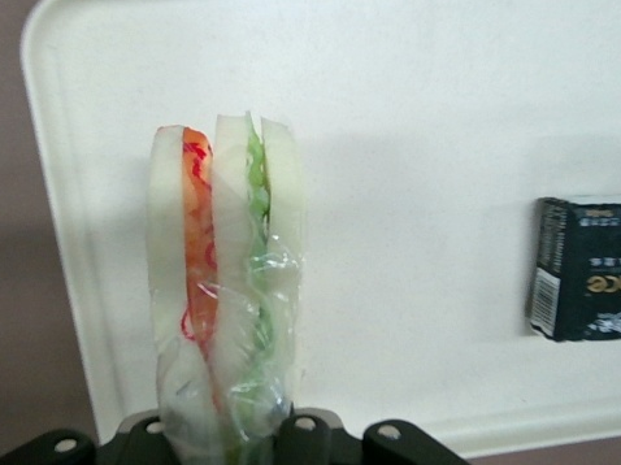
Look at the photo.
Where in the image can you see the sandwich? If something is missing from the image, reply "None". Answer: [224, 295]
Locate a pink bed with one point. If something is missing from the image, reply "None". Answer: None
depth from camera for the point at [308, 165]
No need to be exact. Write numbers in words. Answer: Twenty-six centimetres.
